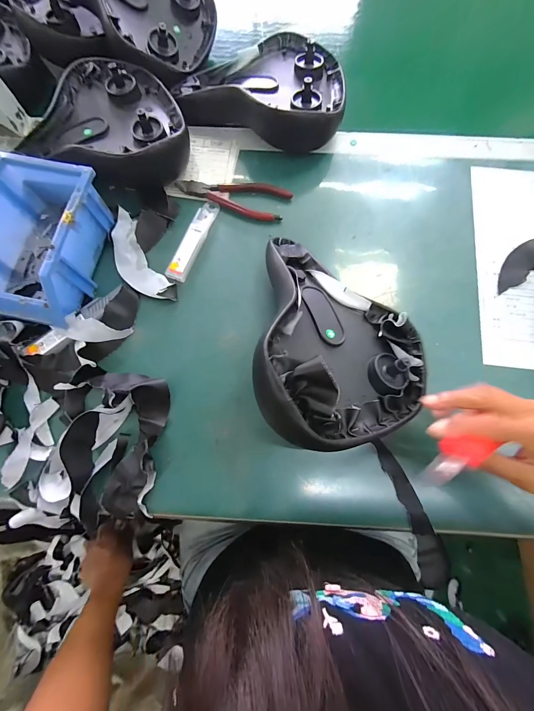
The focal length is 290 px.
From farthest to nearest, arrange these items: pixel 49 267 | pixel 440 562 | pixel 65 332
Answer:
1. pixel 440 562
2. pixel 65 332
3. pixel 49 267

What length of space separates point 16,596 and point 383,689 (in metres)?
0.806

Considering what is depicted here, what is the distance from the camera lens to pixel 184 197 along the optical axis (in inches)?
16.08

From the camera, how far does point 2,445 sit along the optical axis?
0.333 metres

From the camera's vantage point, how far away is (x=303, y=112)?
0.376m

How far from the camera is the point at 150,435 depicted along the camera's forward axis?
329mm

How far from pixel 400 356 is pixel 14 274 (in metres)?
0.487

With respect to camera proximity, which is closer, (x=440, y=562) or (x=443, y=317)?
(x=443, y=317)

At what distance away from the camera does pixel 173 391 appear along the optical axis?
1.128 feet

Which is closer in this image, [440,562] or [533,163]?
[533,163]

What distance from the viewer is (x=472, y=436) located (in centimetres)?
22.5

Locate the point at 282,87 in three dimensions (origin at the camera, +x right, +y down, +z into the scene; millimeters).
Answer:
(23, -388, 422)

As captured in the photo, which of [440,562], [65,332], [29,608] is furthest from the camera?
[440,562]

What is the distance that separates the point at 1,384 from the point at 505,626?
1478mm

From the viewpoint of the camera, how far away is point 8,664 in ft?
1.930

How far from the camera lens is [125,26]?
1.336ft

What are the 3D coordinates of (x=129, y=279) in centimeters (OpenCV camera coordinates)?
(-17.7, -9.8, 37.7)

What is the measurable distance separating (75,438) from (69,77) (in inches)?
18.79

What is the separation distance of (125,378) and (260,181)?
0.330m

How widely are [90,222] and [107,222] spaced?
2.5 cm

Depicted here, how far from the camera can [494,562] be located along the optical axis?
98.1 centimetres

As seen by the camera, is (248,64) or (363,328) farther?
(248,64)

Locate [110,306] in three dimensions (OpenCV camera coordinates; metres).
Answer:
(-0.196, -0.061, 0.365)
